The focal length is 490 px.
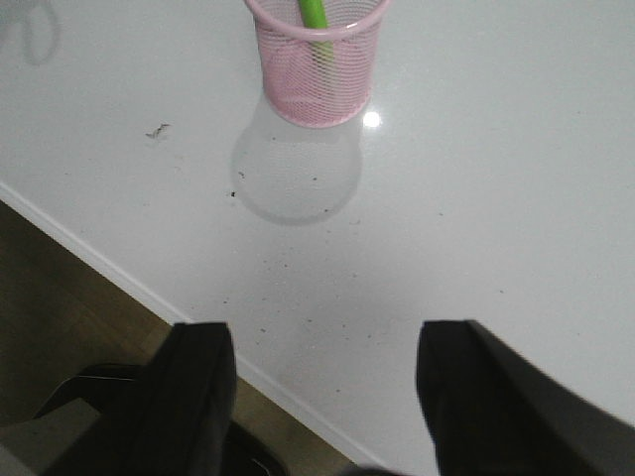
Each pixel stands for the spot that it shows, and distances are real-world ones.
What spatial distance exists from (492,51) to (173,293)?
0.974ft

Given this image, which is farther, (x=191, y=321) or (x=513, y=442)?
(x=191, y=321)

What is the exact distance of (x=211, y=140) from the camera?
13.95 inches

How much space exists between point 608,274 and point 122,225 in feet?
1.055

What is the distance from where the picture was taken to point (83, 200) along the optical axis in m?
0.337

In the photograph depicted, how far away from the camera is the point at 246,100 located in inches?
14.40

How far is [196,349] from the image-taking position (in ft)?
0.326

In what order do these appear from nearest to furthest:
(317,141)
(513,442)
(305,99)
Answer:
(513,442)
(305,99)
(317,141)

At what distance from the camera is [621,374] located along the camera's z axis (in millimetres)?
298

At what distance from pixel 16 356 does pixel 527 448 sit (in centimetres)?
122.7

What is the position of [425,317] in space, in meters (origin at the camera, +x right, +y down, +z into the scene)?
(0.070, 0.058, 0.310)

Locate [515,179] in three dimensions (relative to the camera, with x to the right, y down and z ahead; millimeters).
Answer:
(140, -33, 343)

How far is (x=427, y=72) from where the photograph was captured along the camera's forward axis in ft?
1.226

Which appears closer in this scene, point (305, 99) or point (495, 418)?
point (495, 418)

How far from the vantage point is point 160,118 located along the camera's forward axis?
36.0cm

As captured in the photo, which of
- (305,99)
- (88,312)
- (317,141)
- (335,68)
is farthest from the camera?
(88,312)

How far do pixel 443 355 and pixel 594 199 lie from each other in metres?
0.294

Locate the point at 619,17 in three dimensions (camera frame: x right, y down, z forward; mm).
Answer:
(243, -166, 391)

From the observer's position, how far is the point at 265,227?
0.331 metres

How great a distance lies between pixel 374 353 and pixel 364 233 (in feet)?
0.258

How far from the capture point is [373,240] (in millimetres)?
328

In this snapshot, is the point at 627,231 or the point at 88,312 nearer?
the point at 627,231

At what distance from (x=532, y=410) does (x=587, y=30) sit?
1.317ft
